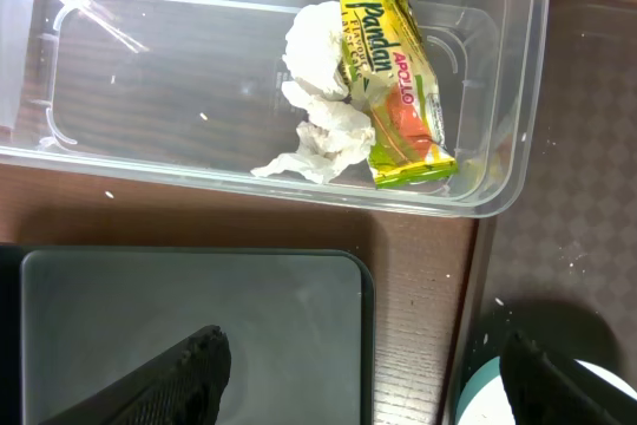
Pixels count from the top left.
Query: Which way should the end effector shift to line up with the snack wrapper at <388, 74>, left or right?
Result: Right.
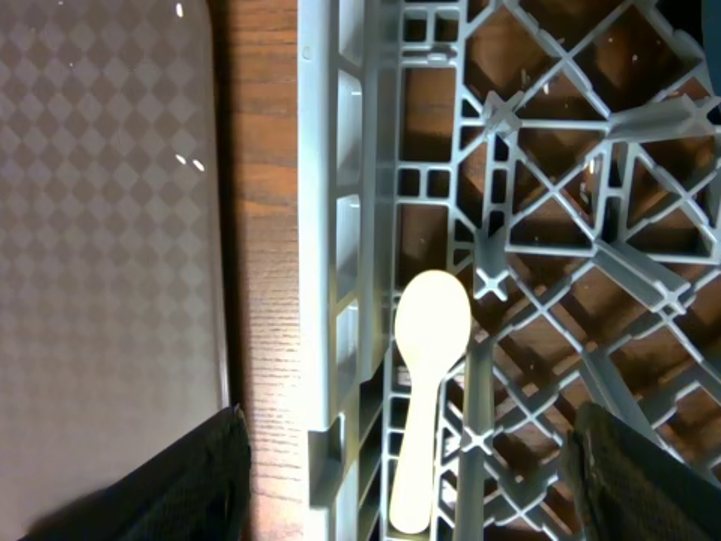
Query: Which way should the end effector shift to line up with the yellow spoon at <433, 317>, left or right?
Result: Right.
